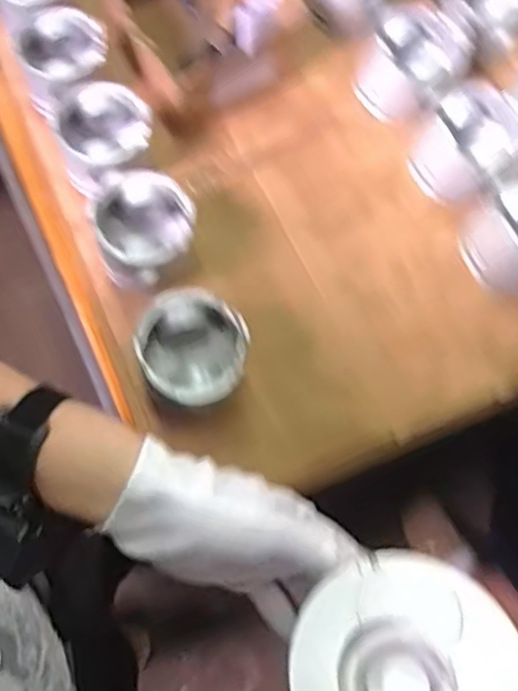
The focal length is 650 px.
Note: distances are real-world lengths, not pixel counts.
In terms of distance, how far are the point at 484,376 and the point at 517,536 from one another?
32.3cm

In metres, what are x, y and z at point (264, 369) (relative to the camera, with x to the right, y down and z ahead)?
(0.001, 0.019, 0.647)

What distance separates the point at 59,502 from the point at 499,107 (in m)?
0.558

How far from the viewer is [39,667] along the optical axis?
0.344 meters

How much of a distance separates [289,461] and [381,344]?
14.0 cm

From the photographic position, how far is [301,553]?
0.345 meters

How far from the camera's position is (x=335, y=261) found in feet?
2.173

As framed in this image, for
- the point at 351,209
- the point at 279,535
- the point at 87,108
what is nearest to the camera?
the point at 279,535

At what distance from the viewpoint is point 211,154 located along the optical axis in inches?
26.83

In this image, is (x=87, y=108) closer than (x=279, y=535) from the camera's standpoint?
No

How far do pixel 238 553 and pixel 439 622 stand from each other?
0.097 meters

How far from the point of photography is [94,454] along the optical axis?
35.3 centimetres

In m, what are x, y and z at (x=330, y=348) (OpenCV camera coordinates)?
(0.064, -0.002, 0.647)

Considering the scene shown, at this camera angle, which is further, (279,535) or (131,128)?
(131,128)

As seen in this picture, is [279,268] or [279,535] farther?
[279,268]

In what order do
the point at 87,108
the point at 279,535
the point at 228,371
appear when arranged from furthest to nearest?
the point at 87,108
the point at 228,371
the point at 279,535

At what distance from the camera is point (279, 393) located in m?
0.638

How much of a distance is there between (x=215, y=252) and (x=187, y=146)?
0.408 ft

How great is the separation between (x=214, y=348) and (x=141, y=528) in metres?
0.266

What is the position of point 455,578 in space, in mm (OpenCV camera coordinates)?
(77, 93, 297)

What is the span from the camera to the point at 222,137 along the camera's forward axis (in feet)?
2.240

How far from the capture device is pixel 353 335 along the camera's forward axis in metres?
0.646

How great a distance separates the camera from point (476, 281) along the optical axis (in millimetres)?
671
